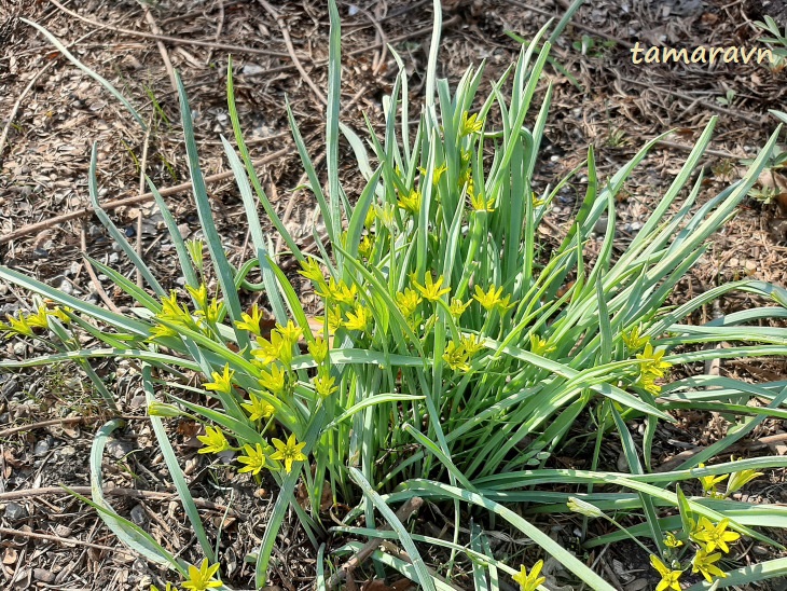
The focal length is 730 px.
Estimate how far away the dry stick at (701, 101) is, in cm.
84.3
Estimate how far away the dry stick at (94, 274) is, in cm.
66.5
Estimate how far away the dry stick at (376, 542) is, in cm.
47.6
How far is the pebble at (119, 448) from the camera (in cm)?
57.6
